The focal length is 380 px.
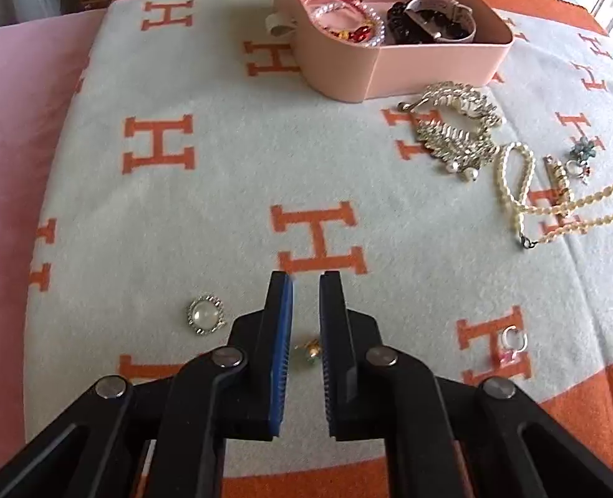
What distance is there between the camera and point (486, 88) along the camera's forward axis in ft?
0.89

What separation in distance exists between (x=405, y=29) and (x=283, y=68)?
110 mm

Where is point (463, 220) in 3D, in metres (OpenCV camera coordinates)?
(0.095, -0.015, 0.219)

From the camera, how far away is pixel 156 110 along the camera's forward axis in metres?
0.23

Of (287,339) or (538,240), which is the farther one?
(538,240)

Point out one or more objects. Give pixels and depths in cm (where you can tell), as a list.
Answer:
- small flower ring (310, 350)
- orange-and-cream blanket (207, 185): 21.1 cm
- round pearl brooch (207, 316): 18.3 cm
- pink box (385, 67): 22.3 cm
- silver leaf brooch (456, 129): 23.9 cm
- white pearl necklace (585, 201)

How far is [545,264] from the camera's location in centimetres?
21.3

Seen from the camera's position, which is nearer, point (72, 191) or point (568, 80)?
point (72, 191)

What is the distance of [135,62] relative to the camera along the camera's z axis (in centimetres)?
24.4

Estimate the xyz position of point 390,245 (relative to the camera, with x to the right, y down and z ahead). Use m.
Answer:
(0.046, -0.001, 0.209)

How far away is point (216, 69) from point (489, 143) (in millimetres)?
204

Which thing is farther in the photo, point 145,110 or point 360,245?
point 145,110

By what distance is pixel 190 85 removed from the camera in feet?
0.78

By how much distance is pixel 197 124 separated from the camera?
0.745 feet

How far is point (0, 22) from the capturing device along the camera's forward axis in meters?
0.77

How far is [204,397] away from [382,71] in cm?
22.3

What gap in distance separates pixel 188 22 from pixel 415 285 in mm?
268

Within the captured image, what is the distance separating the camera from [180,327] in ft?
0.59
